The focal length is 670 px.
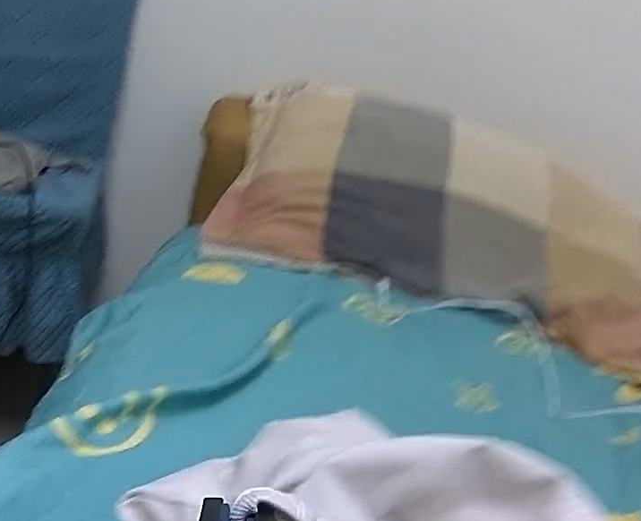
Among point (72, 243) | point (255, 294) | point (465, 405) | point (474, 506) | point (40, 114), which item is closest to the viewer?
point (474, 506)

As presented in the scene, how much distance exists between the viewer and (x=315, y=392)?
56.6 centimetres

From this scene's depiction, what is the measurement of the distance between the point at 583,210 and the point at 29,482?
942 millimetres

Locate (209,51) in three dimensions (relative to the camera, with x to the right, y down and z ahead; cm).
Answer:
(-19.4, -39.0, 119.0)

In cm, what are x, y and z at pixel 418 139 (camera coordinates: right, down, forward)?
(15.5, -19.1, 103.6)

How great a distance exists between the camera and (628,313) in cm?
95.6

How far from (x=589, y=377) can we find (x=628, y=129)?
63.7 centimetres

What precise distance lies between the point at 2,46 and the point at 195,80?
0.37 meters

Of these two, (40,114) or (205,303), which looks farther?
(40,114)

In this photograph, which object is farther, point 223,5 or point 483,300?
point 223,5

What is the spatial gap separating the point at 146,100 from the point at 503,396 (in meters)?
0.87

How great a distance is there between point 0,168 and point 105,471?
0.58 m

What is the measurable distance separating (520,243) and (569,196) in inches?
6.36

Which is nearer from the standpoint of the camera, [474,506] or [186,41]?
[474,506]

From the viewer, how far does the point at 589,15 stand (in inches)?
46.01

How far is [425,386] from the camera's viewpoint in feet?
2.08

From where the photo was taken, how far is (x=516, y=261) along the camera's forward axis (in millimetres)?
959

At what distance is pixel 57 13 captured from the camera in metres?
1.10

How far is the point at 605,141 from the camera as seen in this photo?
1.22 metres

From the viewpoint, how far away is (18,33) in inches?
42.92

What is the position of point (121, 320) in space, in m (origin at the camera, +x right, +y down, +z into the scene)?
(-0.199, 0.058, 0.651)

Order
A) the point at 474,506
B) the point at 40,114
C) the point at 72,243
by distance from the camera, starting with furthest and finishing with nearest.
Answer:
the point at 40,114 → the point at 72,243 → the point at 474,506

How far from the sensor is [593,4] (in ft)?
3.82
